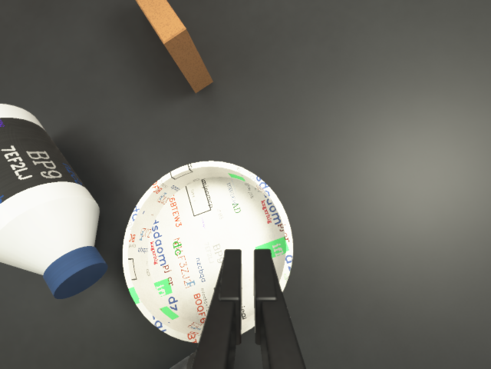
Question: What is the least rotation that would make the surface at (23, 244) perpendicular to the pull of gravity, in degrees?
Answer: 34 deg

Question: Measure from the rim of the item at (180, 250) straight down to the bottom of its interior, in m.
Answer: 0.022 metres

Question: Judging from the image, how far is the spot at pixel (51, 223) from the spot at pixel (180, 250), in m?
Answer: 0.073 metres

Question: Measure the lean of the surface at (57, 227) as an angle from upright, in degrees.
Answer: 39 deg

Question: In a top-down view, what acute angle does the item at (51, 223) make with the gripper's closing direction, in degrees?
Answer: 48 deg

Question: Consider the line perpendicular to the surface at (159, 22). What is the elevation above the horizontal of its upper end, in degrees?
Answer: 90 deg

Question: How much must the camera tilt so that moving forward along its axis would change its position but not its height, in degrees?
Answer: 72 deg

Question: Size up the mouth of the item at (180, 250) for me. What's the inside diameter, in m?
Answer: 0.091 metres

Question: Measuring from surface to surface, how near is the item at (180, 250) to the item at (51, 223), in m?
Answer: 0.013 metres

